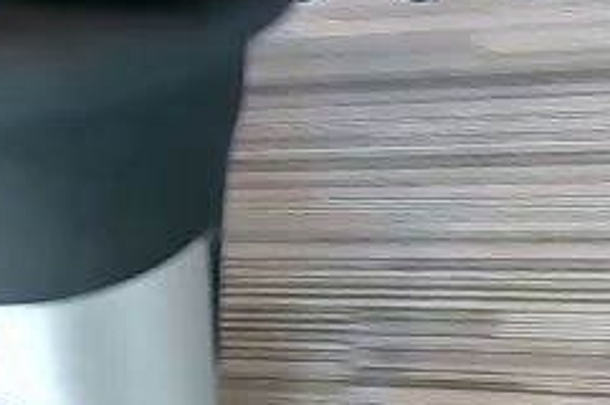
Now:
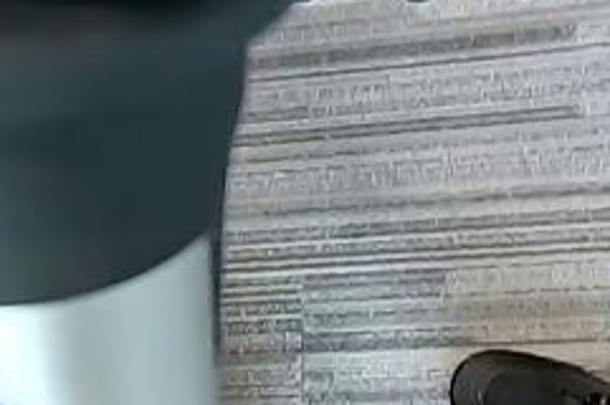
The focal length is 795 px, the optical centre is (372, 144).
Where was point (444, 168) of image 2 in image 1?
[500, 206]
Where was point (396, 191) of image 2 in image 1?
[450, 226]
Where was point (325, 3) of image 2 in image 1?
[380, 34]
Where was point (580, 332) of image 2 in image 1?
out of view
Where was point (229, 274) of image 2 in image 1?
[268, 307]
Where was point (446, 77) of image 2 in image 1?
[503, 115]
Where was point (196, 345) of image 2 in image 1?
on the gripper
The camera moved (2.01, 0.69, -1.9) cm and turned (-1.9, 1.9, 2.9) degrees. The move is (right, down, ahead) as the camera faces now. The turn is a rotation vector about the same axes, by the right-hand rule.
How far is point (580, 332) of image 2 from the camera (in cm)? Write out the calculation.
Match in image 1: out of view, so can't triangulate
Depth ~ 58.9 cm
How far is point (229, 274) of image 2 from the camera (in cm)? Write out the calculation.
Match in image 1: (268, 307)
Lens distortion: small
With the camera's turn undone = (268, 307) rotated by (1.9, -1.9, -2.9) degrees = (250, 286)
Parallax in x = 250 - 229 = 21 px
Pixels from centre = 250 - 372 = -122 px
Depth = (focal length * move right - pixels from centre * move ahead) / parallax = (795 * 2.01 - (-122) * (-1.9)) / 21 = (1597.95 - 231.8) / 21 = 1366.15 / 21 = 65.1 cm
